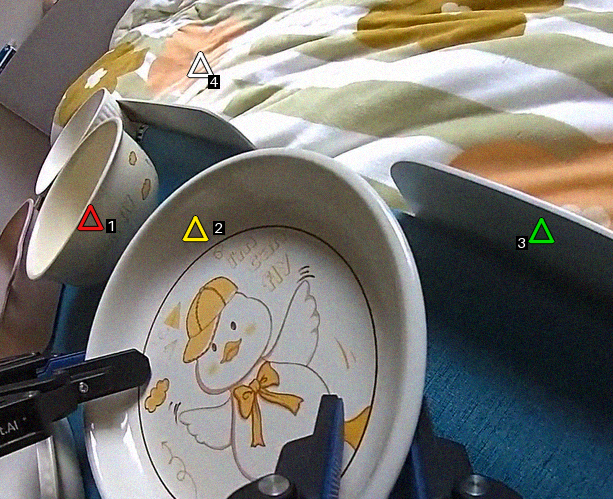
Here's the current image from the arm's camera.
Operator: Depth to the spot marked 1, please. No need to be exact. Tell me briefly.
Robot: Maybe 7 in.
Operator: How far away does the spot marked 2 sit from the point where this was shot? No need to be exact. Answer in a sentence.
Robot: It's roughly 7 in from the lens.
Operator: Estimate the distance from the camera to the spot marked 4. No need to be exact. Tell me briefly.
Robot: Roughly 32 in from the viewpoint.
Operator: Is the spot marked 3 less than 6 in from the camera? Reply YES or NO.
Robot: YES
